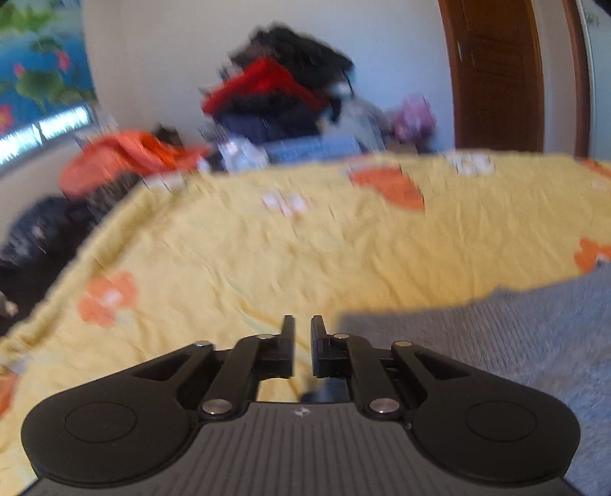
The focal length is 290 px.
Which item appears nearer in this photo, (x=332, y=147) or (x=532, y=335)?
(x=532, y=335)

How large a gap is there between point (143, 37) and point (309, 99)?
1.874 metres

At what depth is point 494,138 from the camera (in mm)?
1834

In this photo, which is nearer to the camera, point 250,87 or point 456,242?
point 456,242

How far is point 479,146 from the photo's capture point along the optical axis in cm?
189.9

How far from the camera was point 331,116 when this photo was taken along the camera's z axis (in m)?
1.586

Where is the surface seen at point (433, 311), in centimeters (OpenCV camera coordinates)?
(10.0, 4.1, 19.9)

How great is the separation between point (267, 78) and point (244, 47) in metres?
0.444

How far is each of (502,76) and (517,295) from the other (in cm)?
244.6

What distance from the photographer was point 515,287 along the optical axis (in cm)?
21.0

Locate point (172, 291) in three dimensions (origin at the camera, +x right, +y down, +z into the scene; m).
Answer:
(-0.140, 0.038, 0.288)

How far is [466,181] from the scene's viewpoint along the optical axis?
387 mm

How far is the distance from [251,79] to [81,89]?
1.535 m

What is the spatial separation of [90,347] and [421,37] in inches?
97.22

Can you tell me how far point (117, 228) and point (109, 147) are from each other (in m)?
0.452

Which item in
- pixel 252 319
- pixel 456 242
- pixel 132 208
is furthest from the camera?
pixel 132 208

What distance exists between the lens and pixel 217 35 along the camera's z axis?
5.709 feet

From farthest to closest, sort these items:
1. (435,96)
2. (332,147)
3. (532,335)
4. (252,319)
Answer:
(435,96), (332,147), (252,319), (532,335)

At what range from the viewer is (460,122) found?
1.827m

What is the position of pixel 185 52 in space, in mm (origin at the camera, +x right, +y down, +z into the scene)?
(-988, -1745, 1830)

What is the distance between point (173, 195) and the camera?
483 millimetres

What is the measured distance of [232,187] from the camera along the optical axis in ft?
1.577

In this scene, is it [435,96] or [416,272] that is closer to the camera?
[416,272]
